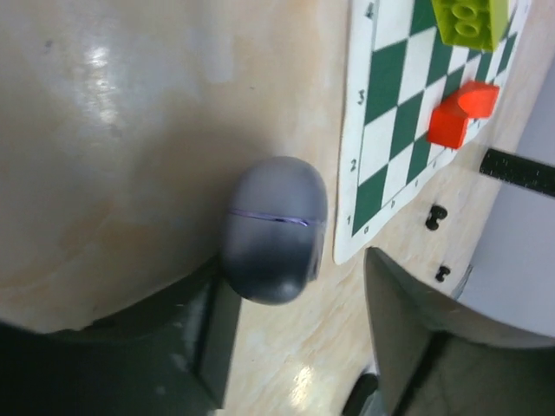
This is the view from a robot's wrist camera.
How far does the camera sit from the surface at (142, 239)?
approx. 11.6 cm
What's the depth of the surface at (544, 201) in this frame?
approx. 75.3 cm
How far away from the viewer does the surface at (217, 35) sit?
approx. 10.7 cm
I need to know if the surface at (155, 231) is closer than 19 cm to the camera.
yes
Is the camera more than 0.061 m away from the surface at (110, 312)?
yes
